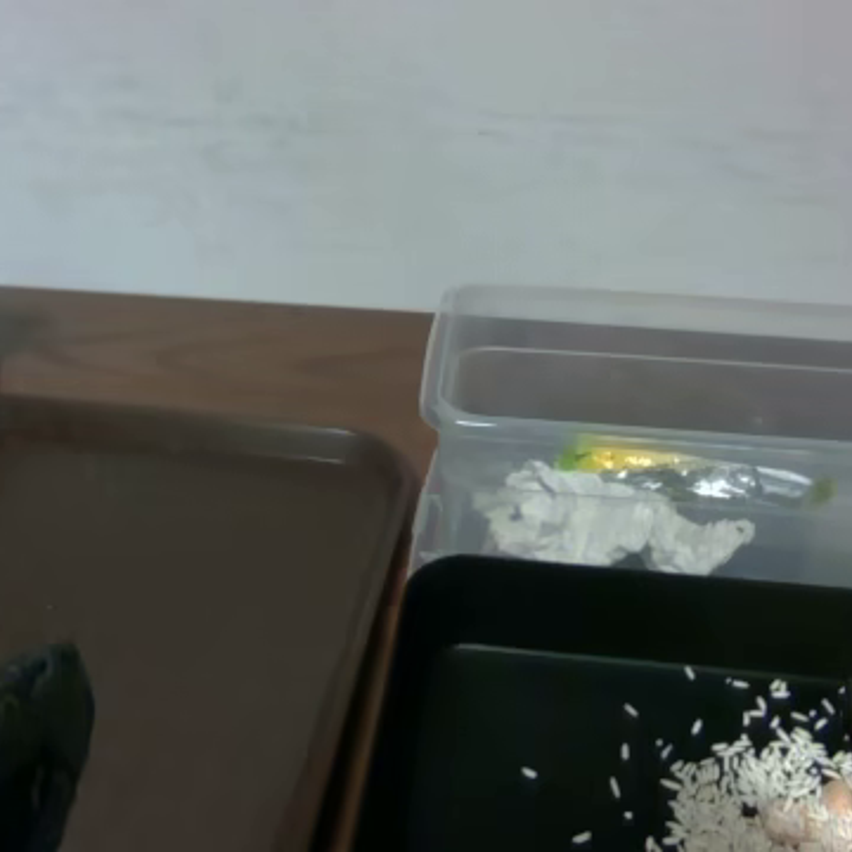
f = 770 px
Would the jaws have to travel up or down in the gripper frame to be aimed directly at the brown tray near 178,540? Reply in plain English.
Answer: Shift down.
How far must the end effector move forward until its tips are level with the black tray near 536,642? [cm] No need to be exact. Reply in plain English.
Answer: About 18 cm.
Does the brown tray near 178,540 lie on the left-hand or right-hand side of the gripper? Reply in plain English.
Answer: Hmm, left.
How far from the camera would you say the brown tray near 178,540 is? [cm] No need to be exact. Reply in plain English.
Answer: 37 cm or so.
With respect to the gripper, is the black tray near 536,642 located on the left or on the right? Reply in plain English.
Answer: I'm going with right.
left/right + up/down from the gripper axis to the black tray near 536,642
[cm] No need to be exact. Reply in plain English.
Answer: Shift 3 cm to the right and 14 cm down.
